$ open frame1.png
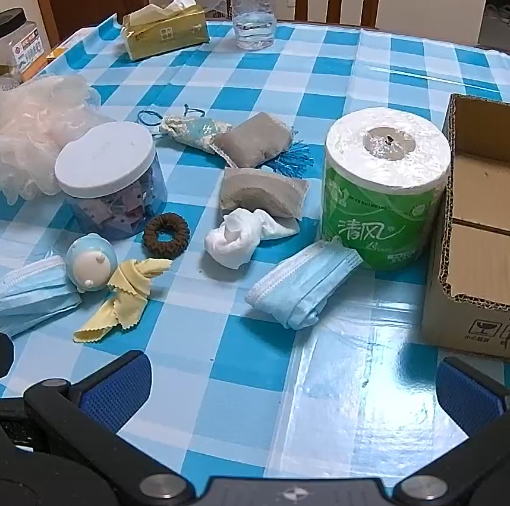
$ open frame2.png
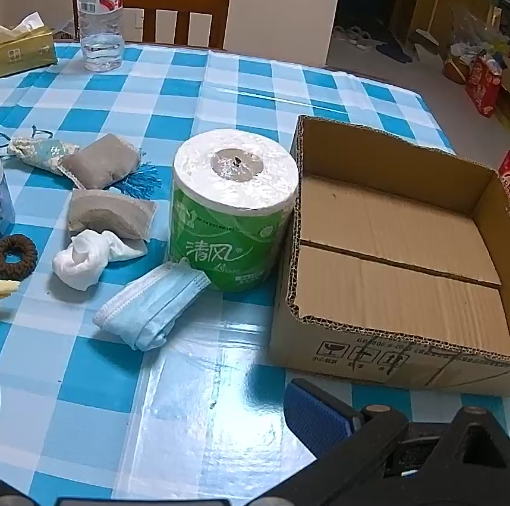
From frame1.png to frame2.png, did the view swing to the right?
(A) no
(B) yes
B
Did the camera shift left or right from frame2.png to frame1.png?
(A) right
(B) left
B
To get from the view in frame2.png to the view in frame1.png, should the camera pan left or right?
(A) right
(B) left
B
